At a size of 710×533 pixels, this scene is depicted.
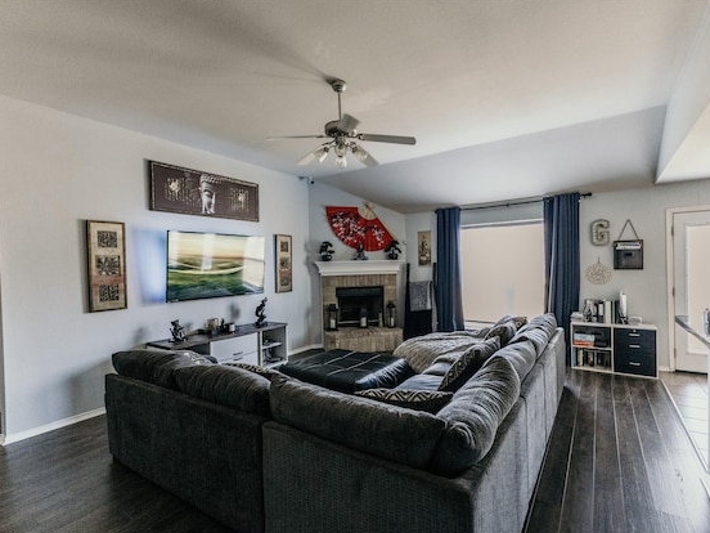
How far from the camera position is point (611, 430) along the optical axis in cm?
299

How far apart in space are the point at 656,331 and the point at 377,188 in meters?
4.26

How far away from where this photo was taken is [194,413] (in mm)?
2029

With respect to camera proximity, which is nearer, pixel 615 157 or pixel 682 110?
pixel 682 110

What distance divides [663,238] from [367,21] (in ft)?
15.7

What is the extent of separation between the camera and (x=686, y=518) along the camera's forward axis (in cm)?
196

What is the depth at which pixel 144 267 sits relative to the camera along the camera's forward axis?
158 inches

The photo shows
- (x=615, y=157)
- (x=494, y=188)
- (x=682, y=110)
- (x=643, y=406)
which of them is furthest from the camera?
(x=494, y=188)

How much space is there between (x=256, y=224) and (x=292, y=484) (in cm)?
425

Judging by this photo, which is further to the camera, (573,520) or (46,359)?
(46,359)

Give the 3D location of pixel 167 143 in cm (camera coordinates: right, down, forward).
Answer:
(-221, -145, 424)

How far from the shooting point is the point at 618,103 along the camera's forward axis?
131 inches

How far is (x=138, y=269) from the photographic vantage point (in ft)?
13.0

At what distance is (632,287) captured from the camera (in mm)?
4817

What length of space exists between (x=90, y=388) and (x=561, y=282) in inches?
233

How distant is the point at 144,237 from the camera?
402 centimetres

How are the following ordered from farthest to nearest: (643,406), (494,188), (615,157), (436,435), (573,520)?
1. (494,188)
2. (615,157)
3. (643,406)
4. (573,520)
5. (436,435)

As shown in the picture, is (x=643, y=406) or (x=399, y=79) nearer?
(x=399, y=79)

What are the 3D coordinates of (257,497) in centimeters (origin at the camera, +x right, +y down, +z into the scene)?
(-49, 117, 179)

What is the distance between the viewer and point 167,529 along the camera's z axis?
76.4 inches

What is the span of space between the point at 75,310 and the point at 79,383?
0.71 metres

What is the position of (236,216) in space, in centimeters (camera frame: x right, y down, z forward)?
(-167, -69, 501)

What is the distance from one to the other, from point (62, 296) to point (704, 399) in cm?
641
